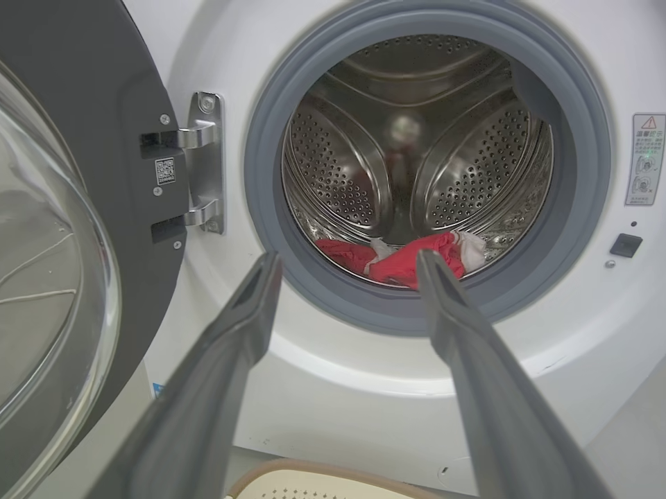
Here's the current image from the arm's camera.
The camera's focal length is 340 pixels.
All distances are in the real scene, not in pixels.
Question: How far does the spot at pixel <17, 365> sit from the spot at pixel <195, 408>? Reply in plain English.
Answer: In the real scene, the spot at pixel <195, 408> and the spot at pixel <17, 365> are separated by 11.1 inches, point to point.

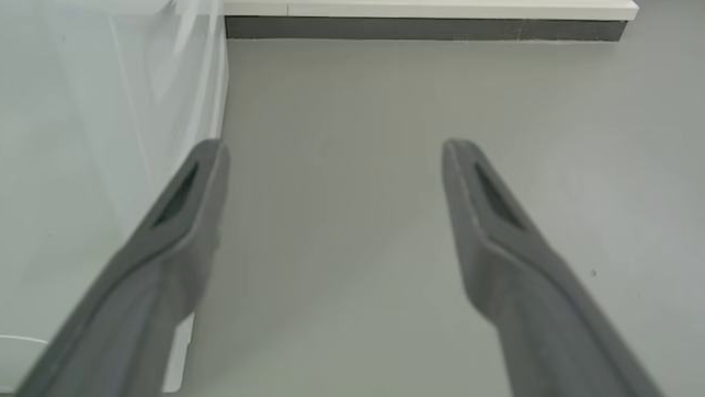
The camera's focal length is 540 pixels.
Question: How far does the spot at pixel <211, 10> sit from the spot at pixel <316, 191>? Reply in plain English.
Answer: In the real scene, the spot at pixel <316, 191> and the spot at pixel <211, 10> are separated by 10.2 inches, point to point.

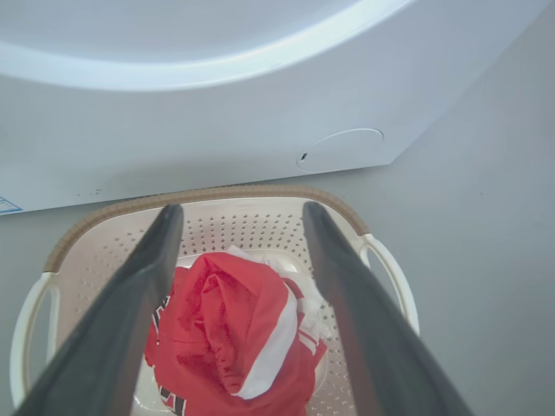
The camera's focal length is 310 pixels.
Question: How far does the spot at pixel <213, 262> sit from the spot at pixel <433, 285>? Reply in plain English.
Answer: In the real scene, the spot at pixel <433, 285> and the spot at pixel <213, 262> are separated by 13.0 inches, point to point.

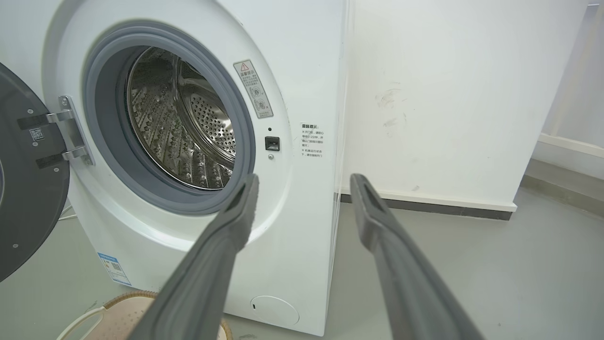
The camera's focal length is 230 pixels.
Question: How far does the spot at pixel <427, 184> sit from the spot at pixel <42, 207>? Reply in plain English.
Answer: In the real scene, the spot at pixel <42, 207> and the spot at pixel <427, 184> are separated by 44.3 inches, point to point.

